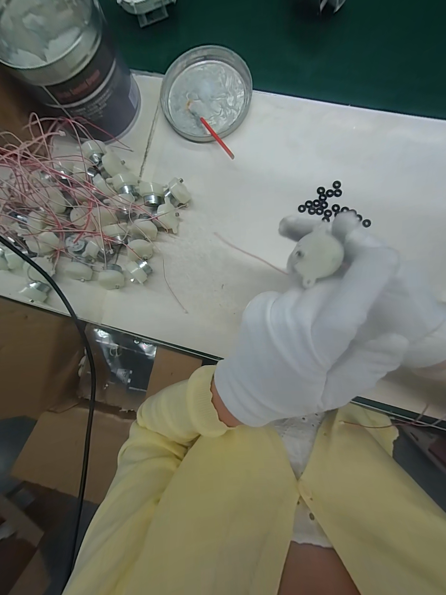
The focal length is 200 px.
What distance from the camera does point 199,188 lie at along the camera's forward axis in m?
0.295

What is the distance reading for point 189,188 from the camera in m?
0.298

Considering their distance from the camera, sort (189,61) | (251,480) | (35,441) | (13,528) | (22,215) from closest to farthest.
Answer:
(251,480), (22,215), (189,61), (35,441), (13,528)

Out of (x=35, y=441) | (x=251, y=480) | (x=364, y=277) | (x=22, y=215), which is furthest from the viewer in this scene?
(x=35, y=441)

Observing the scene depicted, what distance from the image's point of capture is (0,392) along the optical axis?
496mm

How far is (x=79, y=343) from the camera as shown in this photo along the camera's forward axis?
653 millimetres

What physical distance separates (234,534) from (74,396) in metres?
0.684

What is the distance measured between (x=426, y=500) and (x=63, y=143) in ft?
2.093

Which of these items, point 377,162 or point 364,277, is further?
point 377,162

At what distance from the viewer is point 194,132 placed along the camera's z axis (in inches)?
11.85

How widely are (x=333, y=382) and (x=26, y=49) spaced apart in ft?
1.712

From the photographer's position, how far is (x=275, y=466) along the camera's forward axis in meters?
0.199

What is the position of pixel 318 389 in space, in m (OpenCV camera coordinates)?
(0.067, 0.064, 0.142)

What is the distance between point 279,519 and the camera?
165 mm

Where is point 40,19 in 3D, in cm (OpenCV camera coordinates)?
(-23.4, -35.4, 25.9)

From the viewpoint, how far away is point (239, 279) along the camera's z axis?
0.283 meters

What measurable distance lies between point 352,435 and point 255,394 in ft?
0.574

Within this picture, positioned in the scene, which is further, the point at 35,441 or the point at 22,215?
the point at 35,441

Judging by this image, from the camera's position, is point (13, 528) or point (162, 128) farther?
point (13, 528)

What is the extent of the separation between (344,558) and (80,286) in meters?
0.397

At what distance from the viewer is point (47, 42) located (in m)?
0.277

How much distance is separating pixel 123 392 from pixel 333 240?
2.305 ft

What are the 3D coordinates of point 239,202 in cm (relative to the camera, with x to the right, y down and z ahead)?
(2.3, -13.7, 29.2)
